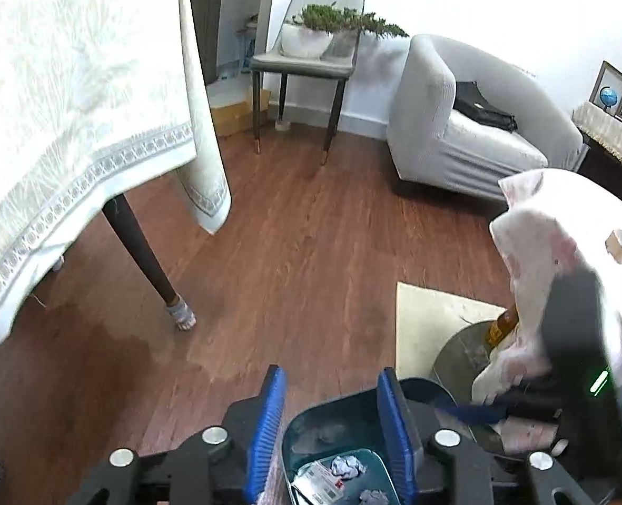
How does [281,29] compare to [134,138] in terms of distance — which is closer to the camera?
[134,138]

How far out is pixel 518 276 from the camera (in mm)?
307

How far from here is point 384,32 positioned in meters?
1.158

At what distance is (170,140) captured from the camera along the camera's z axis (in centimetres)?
34.6

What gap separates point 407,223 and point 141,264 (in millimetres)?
867

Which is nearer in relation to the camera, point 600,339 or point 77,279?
point 600,339

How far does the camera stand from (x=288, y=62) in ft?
3.627

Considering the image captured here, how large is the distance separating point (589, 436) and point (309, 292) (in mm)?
755

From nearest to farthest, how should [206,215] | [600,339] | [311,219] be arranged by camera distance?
[600,339]
[206,215]
[311,219]

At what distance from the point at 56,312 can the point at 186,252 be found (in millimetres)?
423

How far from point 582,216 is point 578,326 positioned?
0.286 metres

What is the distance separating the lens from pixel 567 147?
91.1 cm

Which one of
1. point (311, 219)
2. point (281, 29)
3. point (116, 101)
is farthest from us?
point (281, 29)

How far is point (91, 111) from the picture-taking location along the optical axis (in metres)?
0.242

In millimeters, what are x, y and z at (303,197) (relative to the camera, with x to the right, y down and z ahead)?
(-27, -199, 1147)

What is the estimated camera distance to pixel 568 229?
23.0 centimetres

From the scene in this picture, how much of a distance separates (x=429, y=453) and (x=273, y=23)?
1813mm

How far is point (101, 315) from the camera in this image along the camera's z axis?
27.10 inches

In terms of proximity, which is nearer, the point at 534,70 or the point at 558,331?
the point at 558,331

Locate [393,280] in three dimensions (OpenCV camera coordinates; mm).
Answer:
(229, 75, 885)

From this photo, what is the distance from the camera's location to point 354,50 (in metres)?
1.278

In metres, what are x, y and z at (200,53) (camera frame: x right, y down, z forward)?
(-0.879, -1.597, 2.113)

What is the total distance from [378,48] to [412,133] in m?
0.696
